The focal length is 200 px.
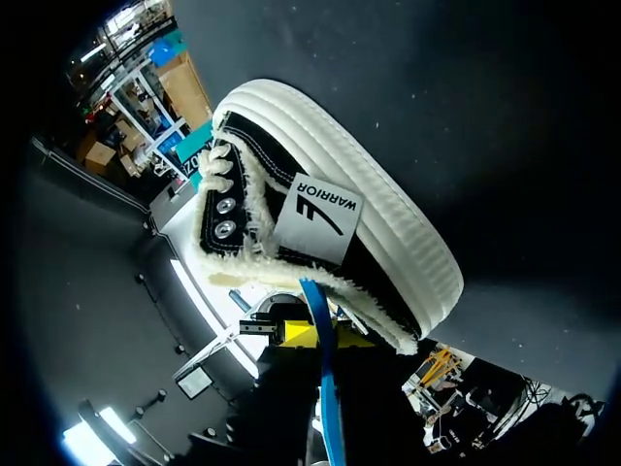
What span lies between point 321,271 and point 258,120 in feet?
0.332

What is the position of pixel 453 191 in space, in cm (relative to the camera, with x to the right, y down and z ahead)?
(5.5, -2.3, 7.2)

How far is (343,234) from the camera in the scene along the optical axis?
100 mm

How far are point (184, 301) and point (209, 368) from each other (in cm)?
113.3

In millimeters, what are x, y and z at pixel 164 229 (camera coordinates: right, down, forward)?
(-2656, -289, 2650)

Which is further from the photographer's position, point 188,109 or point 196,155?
point 188,109

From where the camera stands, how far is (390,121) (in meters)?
0.074

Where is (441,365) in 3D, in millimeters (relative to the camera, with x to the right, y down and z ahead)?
(1781, 1793, 2324)

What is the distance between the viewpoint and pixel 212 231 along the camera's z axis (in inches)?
3.99

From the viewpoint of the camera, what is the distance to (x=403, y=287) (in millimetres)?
100

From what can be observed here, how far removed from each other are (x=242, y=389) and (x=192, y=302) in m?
1.602

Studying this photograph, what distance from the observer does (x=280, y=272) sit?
0.094 m

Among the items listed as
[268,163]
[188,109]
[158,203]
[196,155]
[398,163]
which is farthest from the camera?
[158,203]

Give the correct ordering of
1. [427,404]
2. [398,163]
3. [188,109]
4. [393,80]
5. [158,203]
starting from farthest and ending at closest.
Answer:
[158,203]
[427,404]
[188,109]
[398,163]
[393,80]

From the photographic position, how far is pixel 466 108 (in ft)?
0.135

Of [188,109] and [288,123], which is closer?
[288,123]

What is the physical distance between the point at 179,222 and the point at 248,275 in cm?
354.5

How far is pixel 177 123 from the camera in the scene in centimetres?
173.9

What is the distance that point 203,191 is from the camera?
0.116 m

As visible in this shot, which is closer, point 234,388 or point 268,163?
point 268,163

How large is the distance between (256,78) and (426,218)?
0.601 feet

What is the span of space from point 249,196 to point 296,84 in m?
0.081

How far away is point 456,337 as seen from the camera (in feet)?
0.496
